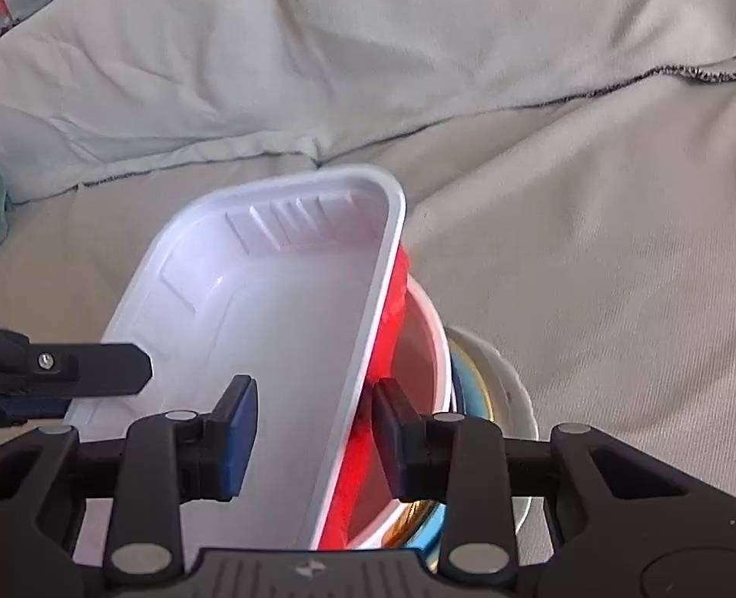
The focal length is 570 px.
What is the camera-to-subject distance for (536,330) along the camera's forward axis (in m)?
0.332

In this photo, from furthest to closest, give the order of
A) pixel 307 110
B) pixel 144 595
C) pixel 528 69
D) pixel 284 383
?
1. pixel 307 110
2. pixel 528 69
3. pixel 284 383
4. pixel 144 595

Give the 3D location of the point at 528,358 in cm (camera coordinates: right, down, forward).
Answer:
(9.3, 3.5, 32.2)

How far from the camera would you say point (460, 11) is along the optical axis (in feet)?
1.645

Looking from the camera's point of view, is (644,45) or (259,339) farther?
(644,45)

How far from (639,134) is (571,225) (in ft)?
0.386

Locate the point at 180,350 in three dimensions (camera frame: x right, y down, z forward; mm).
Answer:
(-69, 19, 203)

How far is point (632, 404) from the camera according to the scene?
27.5cm

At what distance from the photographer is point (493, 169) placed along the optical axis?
1.439 feet

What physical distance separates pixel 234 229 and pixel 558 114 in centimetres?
37.3

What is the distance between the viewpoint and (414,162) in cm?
50.5

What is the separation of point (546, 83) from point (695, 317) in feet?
0.967

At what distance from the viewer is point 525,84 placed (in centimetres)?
50.6

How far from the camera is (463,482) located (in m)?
0.077

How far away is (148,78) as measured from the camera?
67.3 centimetres

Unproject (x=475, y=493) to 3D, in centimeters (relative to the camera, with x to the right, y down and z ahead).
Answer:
(1.5, 2.6, 7.3)

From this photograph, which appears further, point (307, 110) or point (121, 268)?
point (307, 110)

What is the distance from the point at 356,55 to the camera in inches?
22.55

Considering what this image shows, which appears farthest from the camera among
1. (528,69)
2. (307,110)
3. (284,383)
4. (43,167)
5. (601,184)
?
(43,167)

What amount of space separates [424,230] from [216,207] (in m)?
0.245

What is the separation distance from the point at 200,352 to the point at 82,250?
53.2 cm

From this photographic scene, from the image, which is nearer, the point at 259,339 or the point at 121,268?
the point at 259,339

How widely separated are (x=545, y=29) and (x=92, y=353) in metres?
0.488
